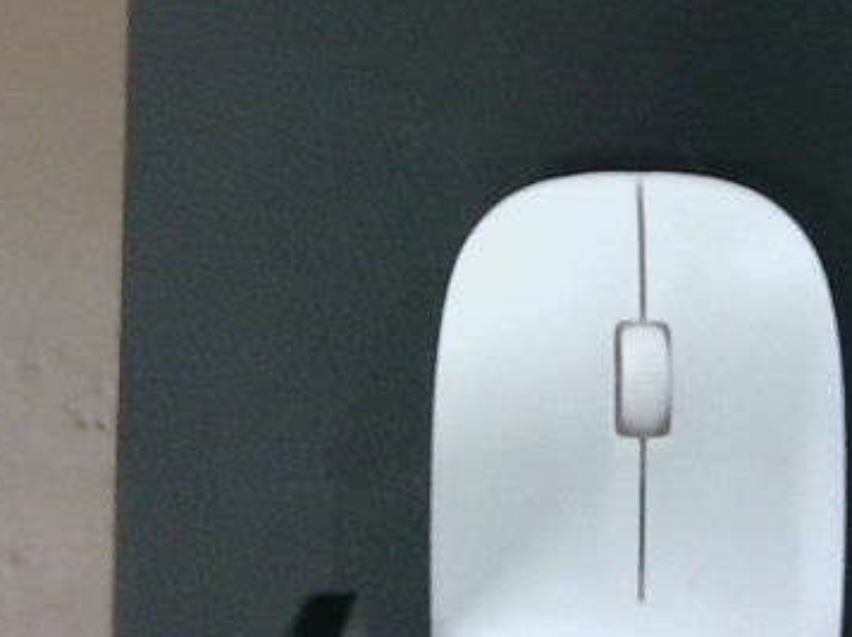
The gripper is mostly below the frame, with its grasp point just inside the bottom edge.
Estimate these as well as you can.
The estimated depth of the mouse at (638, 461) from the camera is 15 cm.
